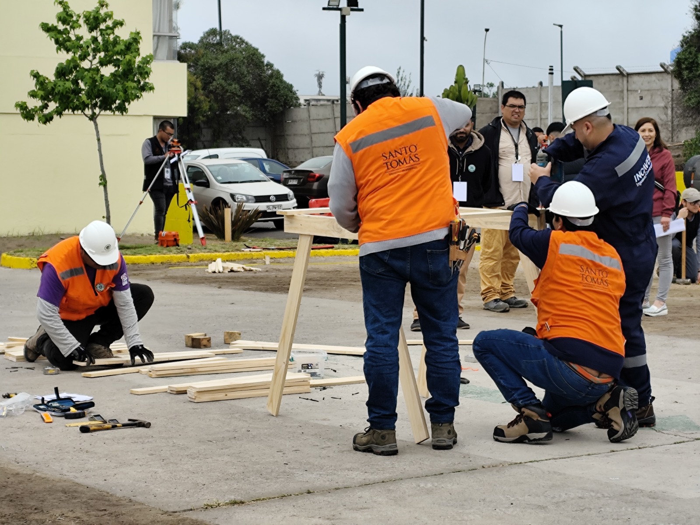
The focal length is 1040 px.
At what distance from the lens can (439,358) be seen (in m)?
5.59

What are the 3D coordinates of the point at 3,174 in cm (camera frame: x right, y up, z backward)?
(-692, 176, -2081)

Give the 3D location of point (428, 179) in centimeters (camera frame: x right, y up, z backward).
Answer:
(41, 43, -544)

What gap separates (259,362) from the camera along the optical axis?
798cm

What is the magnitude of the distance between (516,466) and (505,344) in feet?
2.70

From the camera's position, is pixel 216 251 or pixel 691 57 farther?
pixel 691 57

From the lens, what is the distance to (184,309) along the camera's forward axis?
457 inches

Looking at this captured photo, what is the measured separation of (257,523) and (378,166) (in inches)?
78.6

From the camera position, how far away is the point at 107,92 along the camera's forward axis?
1845 centimetres

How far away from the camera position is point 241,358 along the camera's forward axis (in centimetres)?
846

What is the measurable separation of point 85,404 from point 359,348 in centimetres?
273

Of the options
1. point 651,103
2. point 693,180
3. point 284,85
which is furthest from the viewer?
point 284,85

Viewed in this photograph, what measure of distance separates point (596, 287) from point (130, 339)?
12.8ft

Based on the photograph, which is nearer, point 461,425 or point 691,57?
point 461,425

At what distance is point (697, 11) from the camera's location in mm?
47125

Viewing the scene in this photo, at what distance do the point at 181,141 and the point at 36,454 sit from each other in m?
44.3

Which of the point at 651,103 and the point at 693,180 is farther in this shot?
the point at 651,103

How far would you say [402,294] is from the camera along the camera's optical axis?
5574 millimetres

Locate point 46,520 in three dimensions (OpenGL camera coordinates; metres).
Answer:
(-1.26, -1.07, -4.34)

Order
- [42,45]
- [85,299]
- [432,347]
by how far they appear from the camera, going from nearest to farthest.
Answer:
[432,347], [85,299], [42,45]

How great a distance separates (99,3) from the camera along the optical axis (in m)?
19.2

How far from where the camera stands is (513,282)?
563 inches

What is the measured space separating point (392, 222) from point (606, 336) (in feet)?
4.37
